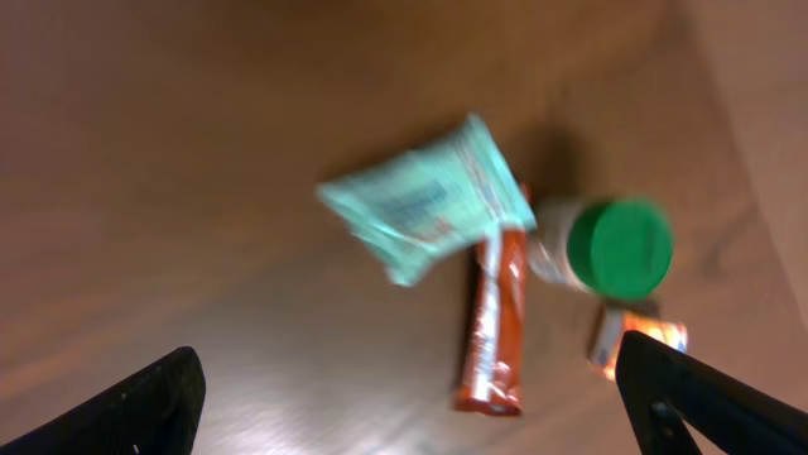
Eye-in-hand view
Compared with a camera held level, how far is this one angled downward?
74°.
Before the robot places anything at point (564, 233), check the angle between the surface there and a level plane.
88°.
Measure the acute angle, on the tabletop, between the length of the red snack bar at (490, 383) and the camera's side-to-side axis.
90°.
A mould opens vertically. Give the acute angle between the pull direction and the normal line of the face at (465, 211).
3°.
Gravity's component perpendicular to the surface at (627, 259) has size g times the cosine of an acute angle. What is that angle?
1°.
